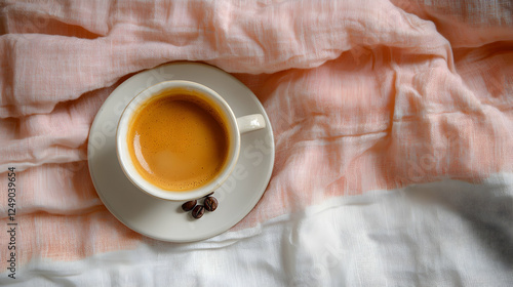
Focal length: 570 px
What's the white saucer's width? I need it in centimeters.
13.4
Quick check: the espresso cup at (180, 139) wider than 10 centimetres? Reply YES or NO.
NO.
